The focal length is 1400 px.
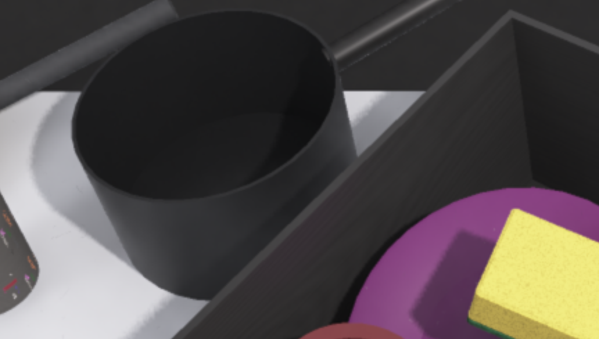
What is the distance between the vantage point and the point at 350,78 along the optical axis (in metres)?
1.486

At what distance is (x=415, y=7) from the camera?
1038 millimetres

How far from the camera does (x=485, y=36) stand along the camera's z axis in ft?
3.070

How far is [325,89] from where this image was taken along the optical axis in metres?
1.098

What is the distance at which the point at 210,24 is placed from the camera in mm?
1106

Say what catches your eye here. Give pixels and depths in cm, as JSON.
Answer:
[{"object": "sponge", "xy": [566, 298], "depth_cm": 77.5}, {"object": "pot", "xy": [233, 127], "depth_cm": 116.7}]

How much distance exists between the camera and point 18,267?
1067 millimetres

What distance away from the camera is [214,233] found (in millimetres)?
989
